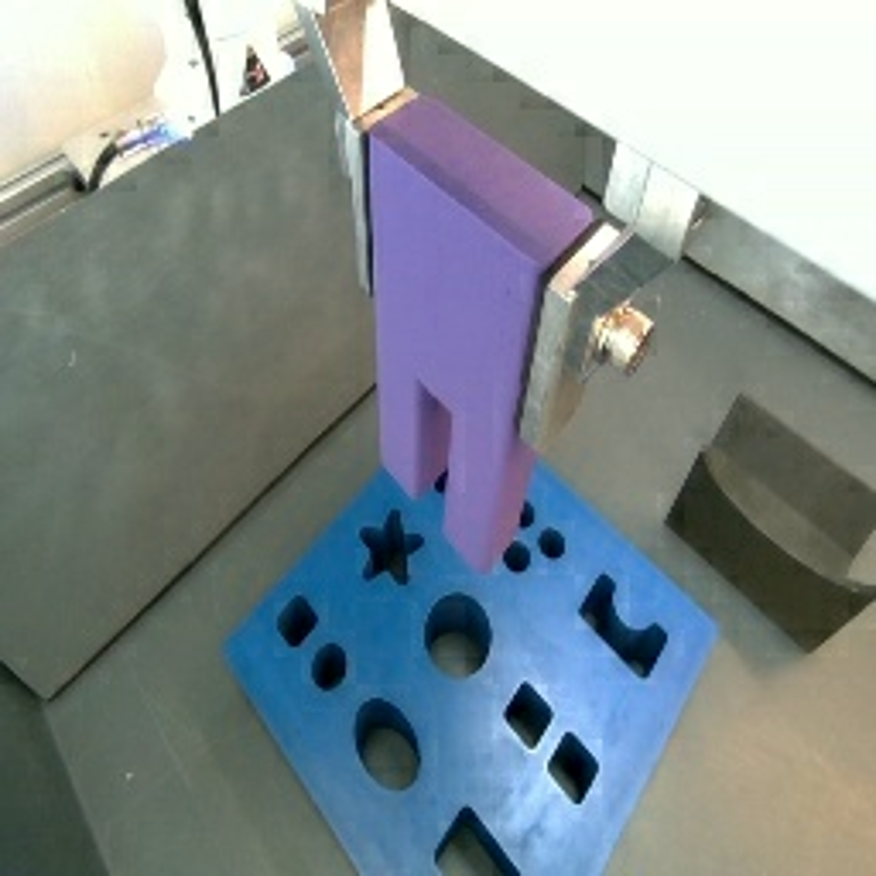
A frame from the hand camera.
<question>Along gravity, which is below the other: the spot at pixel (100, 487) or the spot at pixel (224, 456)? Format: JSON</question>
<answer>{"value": "spot at pixel (224, 456)"}</answer>
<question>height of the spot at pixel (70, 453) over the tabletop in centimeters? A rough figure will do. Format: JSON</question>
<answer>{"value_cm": 8}</answer>
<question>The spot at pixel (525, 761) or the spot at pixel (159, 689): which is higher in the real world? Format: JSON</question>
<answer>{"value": "spot at pixel (525, 761)"}</answer>
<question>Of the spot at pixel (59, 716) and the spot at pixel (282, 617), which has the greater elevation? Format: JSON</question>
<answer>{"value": "spot at pixel (282, 617)"}</answer>
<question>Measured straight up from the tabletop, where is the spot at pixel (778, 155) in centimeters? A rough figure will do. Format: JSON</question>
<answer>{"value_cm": 34}</answer>
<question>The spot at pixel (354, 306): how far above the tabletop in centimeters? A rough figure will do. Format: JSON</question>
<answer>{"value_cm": 5}</answer>
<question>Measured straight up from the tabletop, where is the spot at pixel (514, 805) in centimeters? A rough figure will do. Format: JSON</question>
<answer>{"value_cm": 5}</answer>
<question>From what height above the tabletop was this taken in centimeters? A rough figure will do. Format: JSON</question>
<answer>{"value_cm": 38}</answer>
